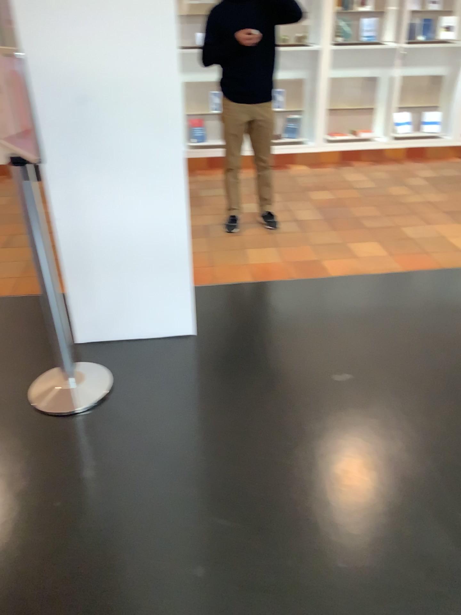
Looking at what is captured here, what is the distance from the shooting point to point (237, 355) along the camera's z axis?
8.19 ft

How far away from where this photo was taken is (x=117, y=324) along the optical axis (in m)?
2.58

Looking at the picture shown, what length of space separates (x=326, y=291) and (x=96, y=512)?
6.14ft

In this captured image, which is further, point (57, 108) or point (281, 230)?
point (281, 230)

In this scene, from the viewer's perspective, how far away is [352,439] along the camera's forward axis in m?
1.99

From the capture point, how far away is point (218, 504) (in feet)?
5.67

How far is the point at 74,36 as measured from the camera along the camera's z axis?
6.35 feet

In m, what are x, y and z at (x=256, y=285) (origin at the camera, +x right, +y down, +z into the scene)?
(0.17, -0.09, 3.13)

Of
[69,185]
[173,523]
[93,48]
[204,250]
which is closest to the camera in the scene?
[173,523]

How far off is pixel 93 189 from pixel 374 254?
2.05 m

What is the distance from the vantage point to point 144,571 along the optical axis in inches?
59.8

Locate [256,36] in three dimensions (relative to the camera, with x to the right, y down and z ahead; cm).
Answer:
(17, -167, 321)

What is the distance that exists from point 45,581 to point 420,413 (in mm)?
1516

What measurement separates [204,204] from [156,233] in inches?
89.2

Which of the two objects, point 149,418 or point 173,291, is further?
point 173,291

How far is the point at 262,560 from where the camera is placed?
5.08 feet

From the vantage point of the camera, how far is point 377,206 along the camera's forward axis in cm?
437

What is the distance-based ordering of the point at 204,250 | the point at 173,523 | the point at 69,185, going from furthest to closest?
the point at 204,250, the point at 69,185, the point at 173,523

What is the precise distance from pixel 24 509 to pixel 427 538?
4.35ft

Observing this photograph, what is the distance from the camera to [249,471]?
6.09ft

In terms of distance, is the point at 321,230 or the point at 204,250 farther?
the point at 321,230

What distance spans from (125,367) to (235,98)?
6.63ft

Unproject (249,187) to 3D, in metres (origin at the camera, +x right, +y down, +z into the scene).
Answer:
(0.19, -1.05, 4.71)
